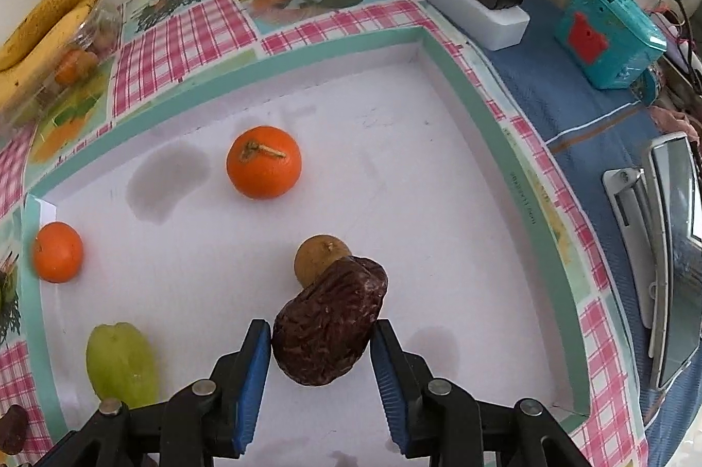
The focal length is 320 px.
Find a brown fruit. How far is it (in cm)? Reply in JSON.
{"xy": [319, 259], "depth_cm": 13.0}
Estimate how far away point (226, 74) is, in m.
0.151
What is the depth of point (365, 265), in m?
0.108
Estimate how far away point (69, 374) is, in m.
0.152
